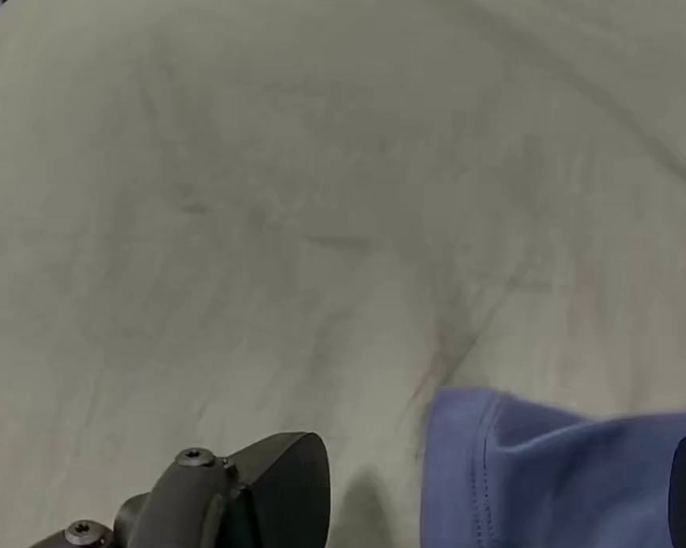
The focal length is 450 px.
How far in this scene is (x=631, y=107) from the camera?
0.177 metres

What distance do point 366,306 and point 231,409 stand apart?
0.055m

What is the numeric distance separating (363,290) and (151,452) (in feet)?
0.299

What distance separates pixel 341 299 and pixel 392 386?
3.5 centimetres

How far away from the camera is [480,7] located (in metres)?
0.244

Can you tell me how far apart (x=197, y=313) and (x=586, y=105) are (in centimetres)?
19.3

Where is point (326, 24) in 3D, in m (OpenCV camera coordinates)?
(-0.019, -0.151, 0.253)

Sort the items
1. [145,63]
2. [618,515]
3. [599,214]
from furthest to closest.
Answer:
[145,63] → [599,214] → [618,515]

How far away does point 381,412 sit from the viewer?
0.424 ft

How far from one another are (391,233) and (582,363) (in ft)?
0.262

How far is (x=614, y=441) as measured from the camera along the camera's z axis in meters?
0.114

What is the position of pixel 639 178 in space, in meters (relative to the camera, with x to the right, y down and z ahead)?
(0.121, -0.039, 0.154)

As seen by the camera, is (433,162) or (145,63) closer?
(433,162)

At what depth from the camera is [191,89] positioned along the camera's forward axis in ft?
0.782

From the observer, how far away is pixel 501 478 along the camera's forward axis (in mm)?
111

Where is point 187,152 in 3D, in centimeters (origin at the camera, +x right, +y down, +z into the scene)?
(-7.7, -5.5, 20.8)

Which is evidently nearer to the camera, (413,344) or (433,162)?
(413,344)

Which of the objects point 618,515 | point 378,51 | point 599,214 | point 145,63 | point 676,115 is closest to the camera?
point 618,515

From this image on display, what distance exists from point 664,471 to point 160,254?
0.197 m

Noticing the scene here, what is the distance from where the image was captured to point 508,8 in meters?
0.240

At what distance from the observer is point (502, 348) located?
131 millimetres

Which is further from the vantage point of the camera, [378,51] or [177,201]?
[378,51]

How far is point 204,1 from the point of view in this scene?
1.018 feet
